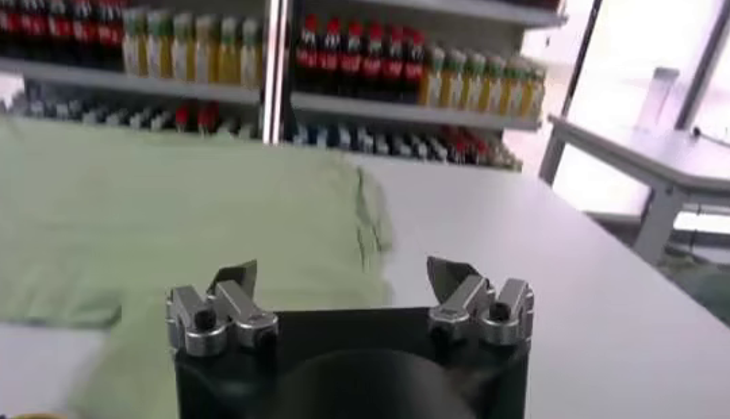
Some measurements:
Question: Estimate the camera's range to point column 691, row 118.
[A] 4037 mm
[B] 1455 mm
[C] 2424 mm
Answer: [C]

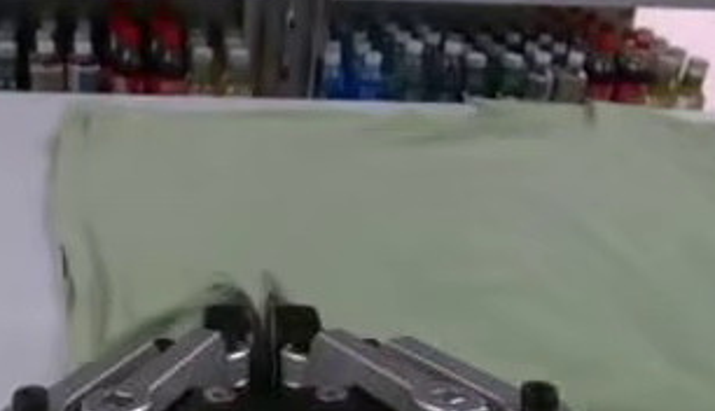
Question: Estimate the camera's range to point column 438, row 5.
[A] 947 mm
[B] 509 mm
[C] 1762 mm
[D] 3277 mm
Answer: [C]

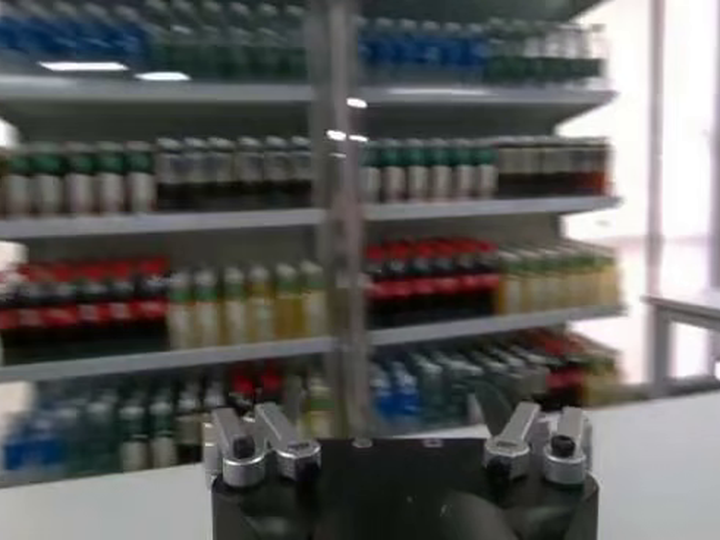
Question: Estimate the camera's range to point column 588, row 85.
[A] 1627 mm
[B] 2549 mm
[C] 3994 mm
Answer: [A]

